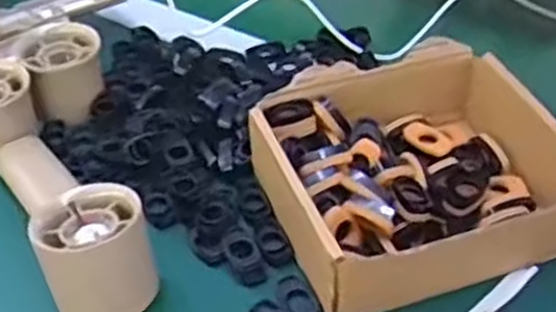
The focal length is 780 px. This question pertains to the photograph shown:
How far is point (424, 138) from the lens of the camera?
50.7cm

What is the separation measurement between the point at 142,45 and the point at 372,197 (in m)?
0.259

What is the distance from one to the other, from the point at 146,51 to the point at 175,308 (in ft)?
0.798

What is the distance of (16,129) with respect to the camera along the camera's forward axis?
0.516 m

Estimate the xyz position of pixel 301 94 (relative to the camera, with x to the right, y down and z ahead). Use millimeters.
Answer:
(15, -38, 485)

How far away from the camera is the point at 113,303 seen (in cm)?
41.8

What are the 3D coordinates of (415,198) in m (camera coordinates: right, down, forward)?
(0.081, 0.025, 0.456)

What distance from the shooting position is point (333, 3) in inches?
54.11

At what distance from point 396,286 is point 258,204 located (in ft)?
0.371

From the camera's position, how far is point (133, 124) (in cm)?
53.3

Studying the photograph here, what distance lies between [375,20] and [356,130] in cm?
87.4

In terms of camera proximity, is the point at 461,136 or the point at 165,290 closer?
the point at 165,290

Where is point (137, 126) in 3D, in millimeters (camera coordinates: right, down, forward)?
(-95, -20, 531)

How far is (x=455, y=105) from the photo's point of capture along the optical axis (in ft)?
1.787

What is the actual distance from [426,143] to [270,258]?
5.14 inches

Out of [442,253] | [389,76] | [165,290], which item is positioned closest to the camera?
[442,253]

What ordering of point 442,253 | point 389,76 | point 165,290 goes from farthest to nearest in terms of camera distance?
1. point 389,76
2. point 165,290
3. point 442,253

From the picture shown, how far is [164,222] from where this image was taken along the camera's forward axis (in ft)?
1.597

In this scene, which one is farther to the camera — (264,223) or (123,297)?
(264,223)

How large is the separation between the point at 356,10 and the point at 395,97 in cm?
85.7

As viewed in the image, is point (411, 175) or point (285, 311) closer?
point (285, 311)

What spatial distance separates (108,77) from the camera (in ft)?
1.934

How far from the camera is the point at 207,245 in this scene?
46.1cm
